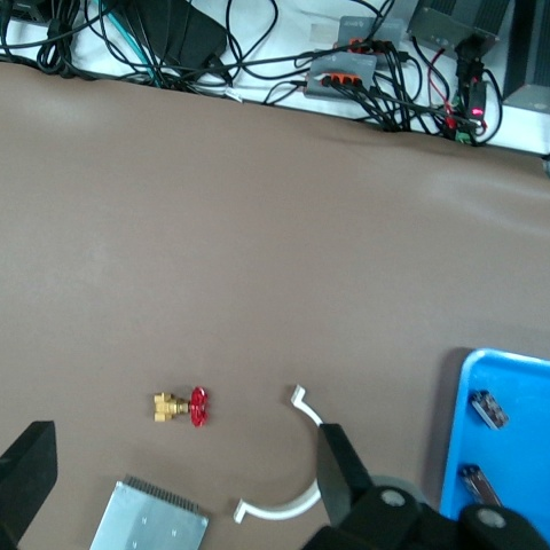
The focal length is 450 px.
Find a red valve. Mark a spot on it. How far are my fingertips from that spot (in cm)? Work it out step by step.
Where the fingertips would meet: pixel (186, 447), depth ≈ 16.4 cm
Red valve: pixel (199, 398), depth ≈ 59.1 cm
Ahead = object depth - fingertip depth = 59.1 - 16.4 = 42.7 cm
Right of the fingertips ≈ -0.9 cm
Down from the fingertips ≈ 9.5 cm
Straight-line distance = √(ahead² + right² + down²) = √(42.7² + (-0.9)² + 9.5²) = 43.8 cm
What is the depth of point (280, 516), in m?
0.591
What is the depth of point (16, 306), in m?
0.631
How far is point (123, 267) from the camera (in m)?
0.641
